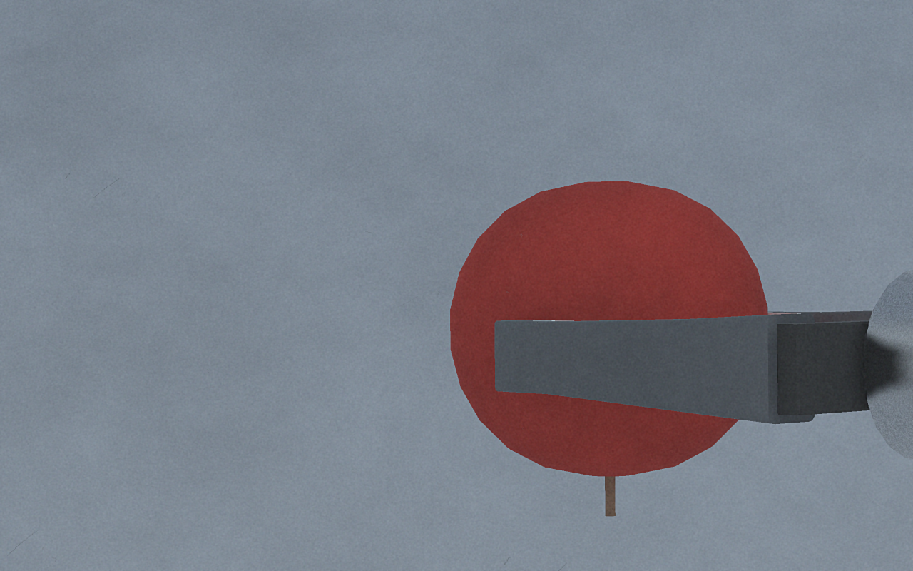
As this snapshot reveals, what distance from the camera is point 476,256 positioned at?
2.377 feet

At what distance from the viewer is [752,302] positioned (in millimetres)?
717

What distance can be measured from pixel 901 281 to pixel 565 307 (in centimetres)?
10.2

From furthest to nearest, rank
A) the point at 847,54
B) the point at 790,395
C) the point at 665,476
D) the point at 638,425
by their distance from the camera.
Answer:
the point at 847,54, the point at 665,476, the point at 638,425, the point at 790,395

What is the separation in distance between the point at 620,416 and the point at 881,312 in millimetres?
101

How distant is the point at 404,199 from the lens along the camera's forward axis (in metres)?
1.14

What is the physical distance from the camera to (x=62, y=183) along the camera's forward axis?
114.8 centimetres

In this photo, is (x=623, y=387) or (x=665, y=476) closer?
(x=623, y=387)

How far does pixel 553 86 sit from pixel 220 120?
0.13 m

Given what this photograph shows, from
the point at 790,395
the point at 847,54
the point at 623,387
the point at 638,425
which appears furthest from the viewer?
the point at 847,54

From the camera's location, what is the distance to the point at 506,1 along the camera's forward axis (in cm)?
123.1

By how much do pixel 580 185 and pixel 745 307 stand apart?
5.1cm

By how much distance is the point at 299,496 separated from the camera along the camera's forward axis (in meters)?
1.03

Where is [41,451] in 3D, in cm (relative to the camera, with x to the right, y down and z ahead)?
(-14.6, 5.8, 104.6)

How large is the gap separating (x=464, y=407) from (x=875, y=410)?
0.45 metres

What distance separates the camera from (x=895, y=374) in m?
0.61

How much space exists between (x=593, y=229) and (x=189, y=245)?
438 millimetres

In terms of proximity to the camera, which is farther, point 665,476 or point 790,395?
point 665,476

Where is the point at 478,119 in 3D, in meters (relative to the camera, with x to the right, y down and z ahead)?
(0.009, -0.065, 1.177)

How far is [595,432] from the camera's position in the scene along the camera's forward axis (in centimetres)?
70.6

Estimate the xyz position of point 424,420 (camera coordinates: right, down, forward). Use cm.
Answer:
(-1.1, 4.8, 105.9)

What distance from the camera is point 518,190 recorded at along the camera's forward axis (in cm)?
114.7
